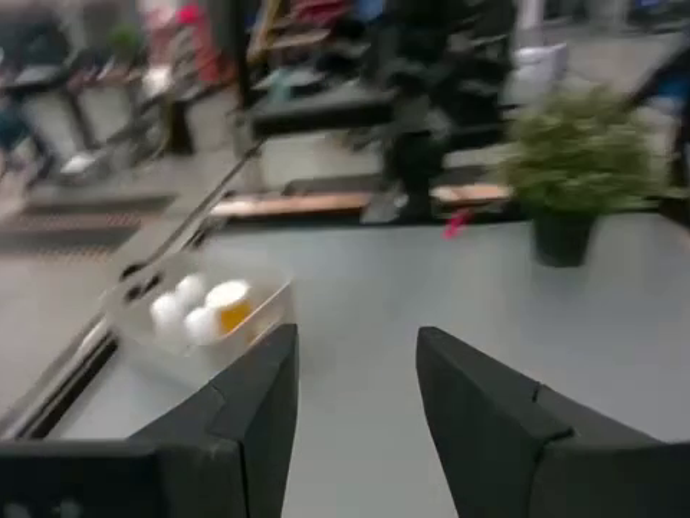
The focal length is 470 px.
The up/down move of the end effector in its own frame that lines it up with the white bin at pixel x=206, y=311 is 6.4 inches down.
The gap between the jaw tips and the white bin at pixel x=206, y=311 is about 16.1 inches.
